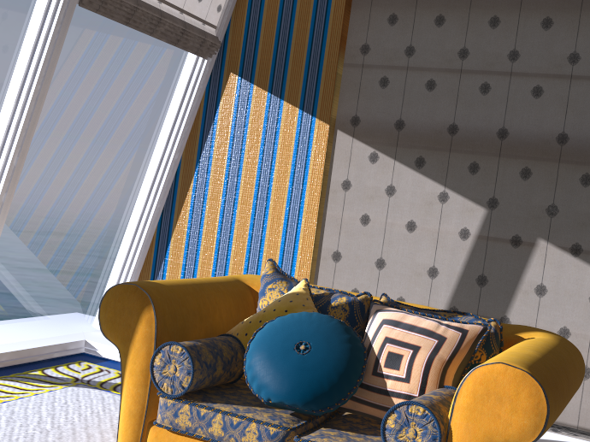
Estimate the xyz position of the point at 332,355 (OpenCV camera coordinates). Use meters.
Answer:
(0.14, 0.51, 2.86)

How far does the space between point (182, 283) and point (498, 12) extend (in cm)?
264

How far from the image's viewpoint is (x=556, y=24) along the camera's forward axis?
14.6 ft

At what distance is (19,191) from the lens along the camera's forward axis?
27.5m

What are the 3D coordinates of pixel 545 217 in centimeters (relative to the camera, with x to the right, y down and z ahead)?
(148, -2, 444)

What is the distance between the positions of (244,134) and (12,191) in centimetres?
166

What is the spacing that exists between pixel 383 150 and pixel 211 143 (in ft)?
4.22

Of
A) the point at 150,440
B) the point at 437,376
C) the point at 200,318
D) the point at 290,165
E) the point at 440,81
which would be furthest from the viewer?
the point at 290,165

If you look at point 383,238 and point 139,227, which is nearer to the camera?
point 383,238

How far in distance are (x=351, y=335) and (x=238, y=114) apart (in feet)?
8.96

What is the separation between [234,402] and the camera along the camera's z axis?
9.82 feet

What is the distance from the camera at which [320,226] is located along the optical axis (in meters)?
5.11

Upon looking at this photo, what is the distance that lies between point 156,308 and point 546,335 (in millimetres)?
1611

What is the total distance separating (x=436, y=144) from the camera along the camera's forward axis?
4.75m

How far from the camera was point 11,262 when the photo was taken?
27830 millimetres

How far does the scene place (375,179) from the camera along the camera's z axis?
491cm

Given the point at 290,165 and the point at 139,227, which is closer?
the point at 290,165

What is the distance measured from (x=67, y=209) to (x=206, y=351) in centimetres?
2711

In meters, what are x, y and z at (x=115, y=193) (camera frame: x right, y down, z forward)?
(-7.03, -1.07, 29.88)

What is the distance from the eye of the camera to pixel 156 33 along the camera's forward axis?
479cm

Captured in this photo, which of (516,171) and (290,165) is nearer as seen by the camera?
(516,171)

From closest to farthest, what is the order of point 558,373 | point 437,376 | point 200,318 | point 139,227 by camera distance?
point 558,373
point 437,376
point 200,318
point 139,227

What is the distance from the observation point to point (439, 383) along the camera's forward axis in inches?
112
